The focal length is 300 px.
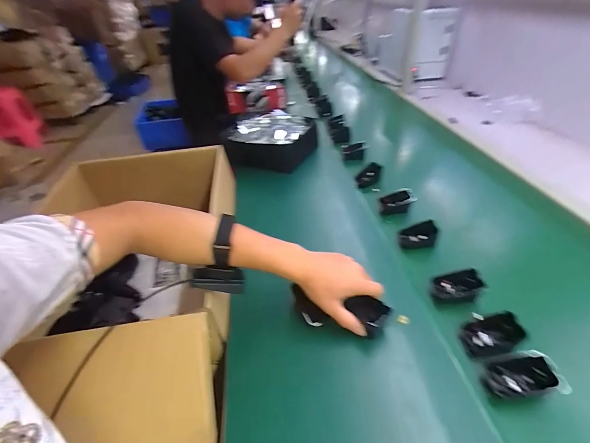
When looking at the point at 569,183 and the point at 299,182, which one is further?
the point at 569,183

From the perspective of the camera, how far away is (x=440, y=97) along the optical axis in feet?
4.176

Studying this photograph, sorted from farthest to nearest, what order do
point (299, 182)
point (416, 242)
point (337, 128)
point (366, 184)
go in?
point (337, 128) → point (299, 182) → point (366, 184) → point (416, 242)

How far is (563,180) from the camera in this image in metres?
1.204

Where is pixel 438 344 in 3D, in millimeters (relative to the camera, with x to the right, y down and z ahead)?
(206, 175, 429)

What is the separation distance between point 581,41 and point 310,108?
3.123 ft

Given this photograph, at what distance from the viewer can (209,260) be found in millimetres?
399

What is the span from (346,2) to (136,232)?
1958 mm

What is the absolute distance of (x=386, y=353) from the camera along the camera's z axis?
42.3 centimetres

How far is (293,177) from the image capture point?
0.842m

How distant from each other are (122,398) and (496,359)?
0.486 meters

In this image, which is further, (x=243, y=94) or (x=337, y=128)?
(x=243, y=94)

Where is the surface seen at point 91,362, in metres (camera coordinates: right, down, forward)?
(-0.269, 0.186, 0.397)

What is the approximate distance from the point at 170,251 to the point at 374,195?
484 mm

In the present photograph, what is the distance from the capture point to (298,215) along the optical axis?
0.919 meters

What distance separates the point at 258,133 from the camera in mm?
861

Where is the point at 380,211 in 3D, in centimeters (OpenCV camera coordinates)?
(18.6, -2.3, 65.6)

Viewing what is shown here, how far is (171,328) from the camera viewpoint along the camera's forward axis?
408 mm

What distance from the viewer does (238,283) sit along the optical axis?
1.353 ft

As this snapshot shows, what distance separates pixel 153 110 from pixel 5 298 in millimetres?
2362

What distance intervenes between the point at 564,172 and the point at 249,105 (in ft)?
4.225

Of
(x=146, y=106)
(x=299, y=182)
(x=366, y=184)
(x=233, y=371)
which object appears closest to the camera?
(x=233, y=371)

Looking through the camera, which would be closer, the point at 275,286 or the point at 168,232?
the point at 168,232
